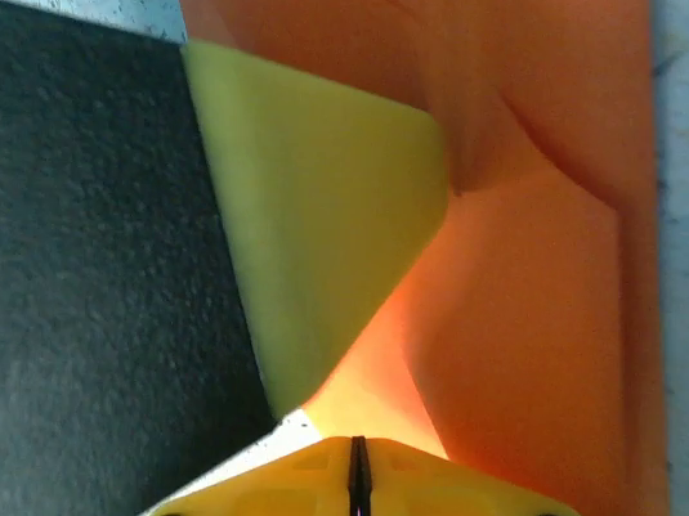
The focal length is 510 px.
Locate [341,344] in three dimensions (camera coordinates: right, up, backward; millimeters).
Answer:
(0, -9, -53)

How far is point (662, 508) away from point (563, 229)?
0.044 metres

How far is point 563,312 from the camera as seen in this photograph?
73mm

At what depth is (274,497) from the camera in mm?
68

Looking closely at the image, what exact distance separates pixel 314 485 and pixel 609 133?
0.060m

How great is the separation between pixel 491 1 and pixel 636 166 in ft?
0.093

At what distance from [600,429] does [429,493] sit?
0.028 metres

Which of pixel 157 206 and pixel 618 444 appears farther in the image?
pixel 618 444

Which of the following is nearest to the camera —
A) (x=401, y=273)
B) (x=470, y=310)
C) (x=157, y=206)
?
(x=157, y=206)

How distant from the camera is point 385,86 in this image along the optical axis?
3.29 inches

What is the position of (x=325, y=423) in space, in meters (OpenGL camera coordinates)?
(-0.005, -0.042, -0.127)

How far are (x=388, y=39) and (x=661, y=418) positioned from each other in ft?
0.226

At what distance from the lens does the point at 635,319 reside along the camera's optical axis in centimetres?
6.6

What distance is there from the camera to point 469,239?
0.263 ft

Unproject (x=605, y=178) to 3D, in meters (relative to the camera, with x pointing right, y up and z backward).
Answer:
(0.033, 0.010, -0.063)

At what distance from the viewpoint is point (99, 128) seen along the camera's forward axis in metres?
0.039

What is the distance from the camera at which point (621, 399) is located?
70 millimetres

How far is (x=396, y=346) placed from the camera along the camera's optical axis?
10.0 cm

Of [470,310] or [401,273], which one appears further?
[470,310]

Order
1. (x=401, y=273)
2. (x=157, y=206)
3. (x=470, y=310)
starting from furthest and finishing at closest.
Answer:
(x=470, y=310) > (x=401, y=273) > (x=157, y=206)

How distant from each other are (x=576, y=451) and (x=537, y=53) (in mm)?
59

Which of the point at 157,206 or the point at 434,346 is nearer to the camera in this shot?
the point at 157,206

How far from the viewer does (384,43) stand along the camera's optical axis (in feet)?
0.266
